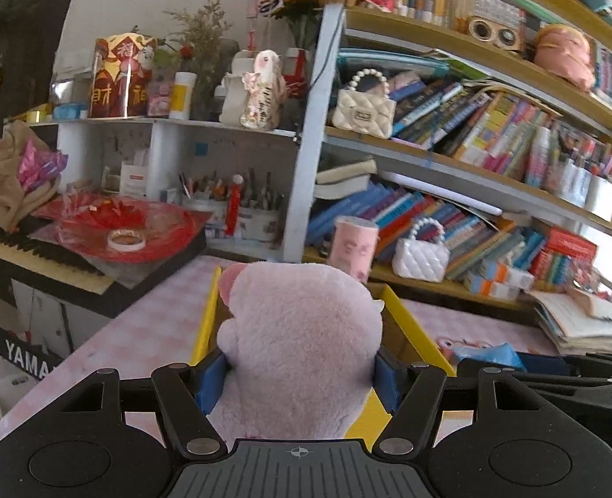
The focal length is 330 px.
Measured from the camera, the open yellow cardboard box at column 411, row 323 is 37.3 centimeters away.
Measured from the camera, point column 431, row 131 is 69.2 centimeters away.
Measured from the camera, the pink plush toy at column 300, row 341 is 12.1 centimeters away.
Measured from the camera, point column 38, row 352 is 75.4 centimeters away.
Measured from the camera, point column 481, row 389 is 7.6 centimeters away.
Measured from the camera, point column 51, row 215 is 64.5 centimeters away.
